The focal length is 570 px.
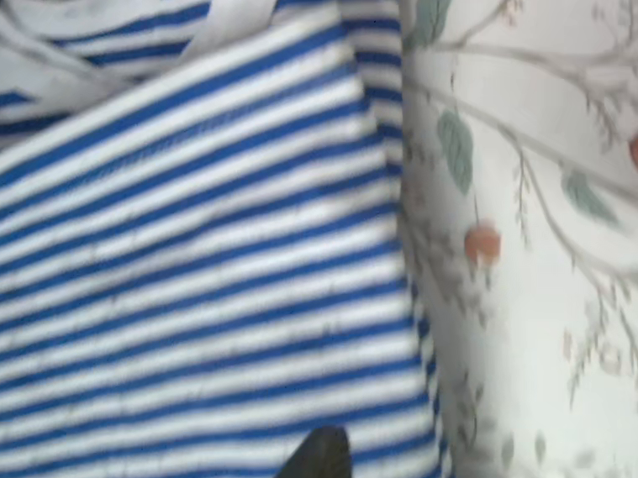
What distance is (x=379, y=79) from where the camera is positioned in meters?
0.158

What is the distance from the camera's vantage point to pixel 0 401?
0.247m

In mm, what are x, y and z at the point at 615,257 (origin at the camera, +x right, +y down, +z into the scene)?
(78, 6, 139)

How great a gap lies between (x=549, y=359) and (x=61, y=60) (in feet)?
0.653

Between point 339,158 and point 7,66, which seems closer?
point 339,158

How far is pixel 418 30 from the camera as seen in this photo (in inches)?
6.39

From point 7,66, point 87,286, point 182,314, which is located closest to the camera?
point 182,314

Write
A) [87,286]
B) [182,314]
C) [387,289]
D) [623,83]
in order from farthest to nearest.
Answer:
[87,286] → [182,314] → [387,289] → [623,83]

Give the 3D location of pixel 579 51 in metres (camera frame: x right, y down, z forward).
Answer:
(0.068, -0.046, 0.136)

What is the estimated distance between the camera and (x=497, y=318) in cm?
16.1

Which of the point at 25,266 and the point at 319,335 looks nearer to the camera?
the point at 319,335

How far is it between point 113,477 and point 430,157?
0.453ft

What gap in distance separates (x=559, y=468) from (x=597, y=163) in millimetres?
81

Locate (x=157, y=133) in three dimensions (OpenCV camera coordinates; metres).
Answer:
(-0.044, -0.030, 0.184)

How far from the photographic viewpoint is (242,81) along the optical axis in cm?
16.6

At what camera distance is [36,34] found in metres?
0.239

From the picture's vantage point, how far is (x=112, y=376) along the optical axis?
0.213m

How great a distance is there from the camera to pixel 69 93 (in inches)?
9.41

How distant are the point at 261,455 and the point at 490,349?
70mm

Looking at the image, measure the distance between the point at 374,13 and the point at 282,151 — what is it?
44mm

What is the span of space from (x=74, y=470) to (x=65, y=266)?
62 mm

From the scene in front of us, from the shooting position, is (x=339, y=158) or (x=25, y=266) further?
(x=25, y=266)

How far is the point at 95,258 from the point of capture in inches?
8.24
